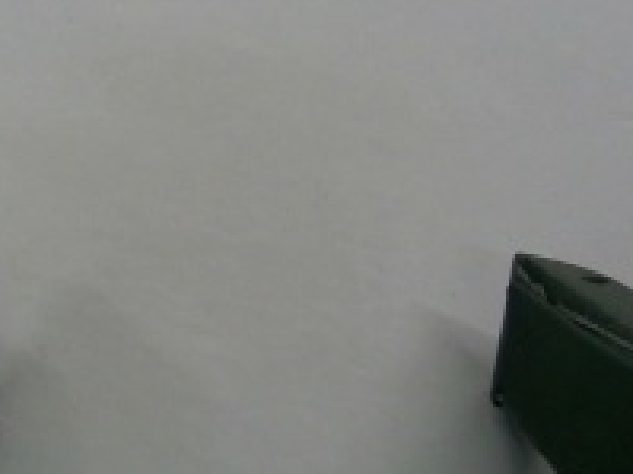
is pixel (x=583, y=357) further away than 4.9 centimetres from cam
yes
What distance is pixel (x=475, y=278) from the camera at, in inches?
It's about 4.8 inches away.
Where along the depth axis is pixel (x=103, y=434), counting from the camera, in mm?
That's 99 millimetres.
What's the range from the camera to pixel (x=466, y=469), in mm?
Estimated at 106 millimetres.
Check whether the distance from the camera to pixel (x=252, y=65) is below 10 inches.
yes
